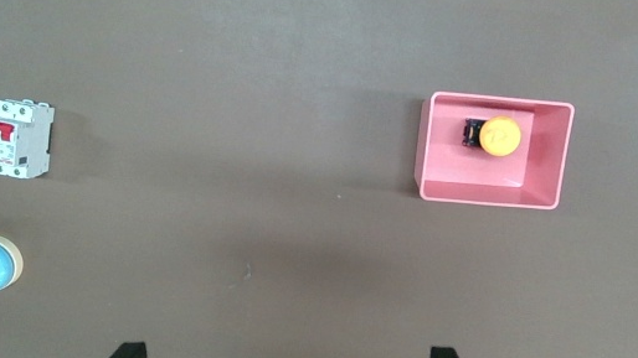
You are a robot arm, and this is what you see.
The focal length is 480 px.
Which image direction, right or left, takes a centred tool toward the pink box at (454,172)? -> Right
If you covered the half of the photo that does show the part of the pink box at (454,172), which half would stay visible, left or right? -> Left
